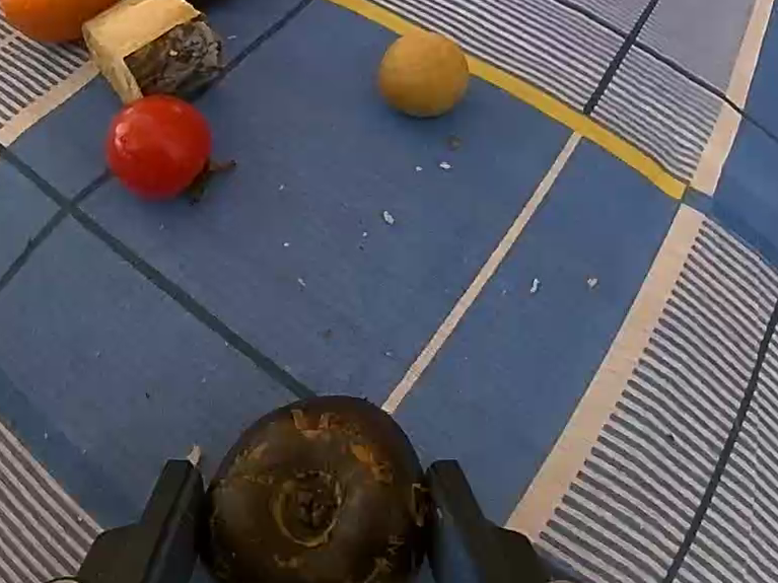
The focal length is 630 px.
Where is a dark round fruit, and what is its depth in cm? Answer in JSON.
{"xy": [321, 505], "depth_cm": 10.5}
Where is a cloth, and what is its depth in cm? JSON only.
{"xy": [737, 308], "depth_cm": 14.0}
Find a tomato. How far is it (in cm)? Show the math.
Position in the image: (157, 148)
Endpoints: (121, 181), (194, 109)
Span in the image = sqrt((194 - 121)^2 + (181 - 109)^2) = 103 px
Actual span: about 2.5 cm
Depth = focal length * actual span / span in the image = 630 * 2.5 / 103 = 15.3 cm
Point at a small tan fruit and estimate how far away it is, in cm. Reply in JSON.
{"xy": [422, 70], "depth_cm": 15.3}
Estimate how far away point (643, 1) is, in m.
0.18
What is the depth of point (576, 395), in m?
0.13
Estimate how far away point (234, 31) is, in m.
0.18
